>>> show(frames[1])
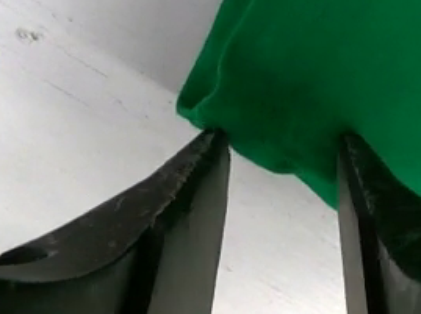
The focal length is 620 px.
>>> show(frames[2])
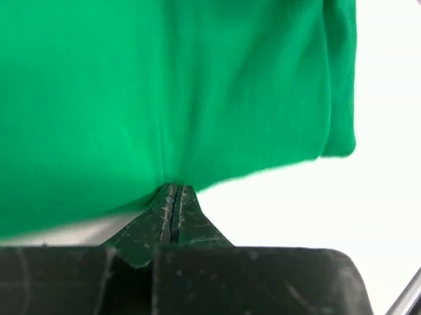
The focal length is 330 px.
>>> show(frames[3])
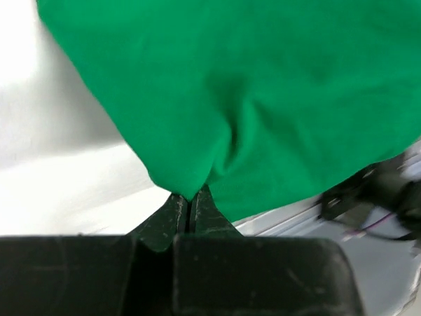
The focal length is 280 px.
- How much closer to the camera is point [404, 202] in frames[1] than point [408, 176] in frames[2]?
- 273mm
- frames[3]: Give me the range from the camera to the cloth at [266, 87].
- 161mm
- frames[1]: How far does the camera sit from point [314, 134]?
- 150mm
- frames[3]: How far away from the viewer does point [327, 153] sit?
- 156mm
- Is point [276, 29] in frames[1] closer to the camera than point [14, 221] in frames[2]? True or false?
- false
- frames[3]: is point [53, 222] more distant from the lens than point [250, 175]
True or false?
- true
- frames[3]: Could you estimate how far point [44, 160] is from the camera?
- 216mm
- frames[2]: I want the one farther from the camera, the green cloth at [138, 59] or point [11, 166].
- the green cloth at [138, 59]
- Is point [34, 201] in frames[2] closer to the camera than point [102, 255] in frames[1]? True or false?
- false
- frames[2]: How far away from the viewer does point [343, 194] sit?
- 268mm
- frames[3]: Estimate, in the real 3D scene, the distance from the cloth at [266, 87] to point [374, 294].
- 705mm
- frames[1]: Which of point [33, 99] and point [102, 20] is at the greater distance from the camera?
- point [33, 99]
